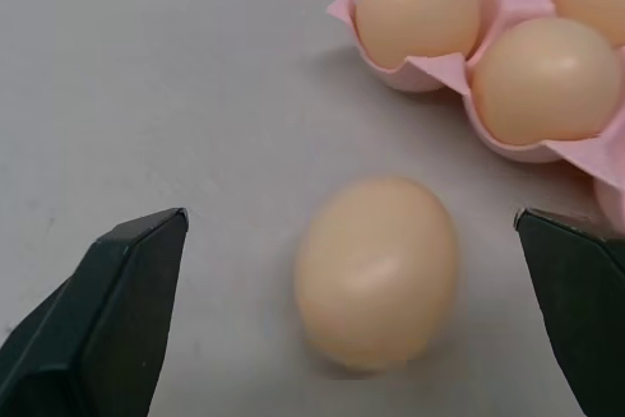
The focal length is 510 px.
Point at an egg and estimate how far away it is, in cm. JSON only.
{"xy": [376, 259], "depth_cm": 10.1}
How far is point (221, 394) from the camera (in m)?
0.11
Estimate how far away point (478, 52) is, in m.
0.14
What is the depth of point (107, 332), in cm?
6.4
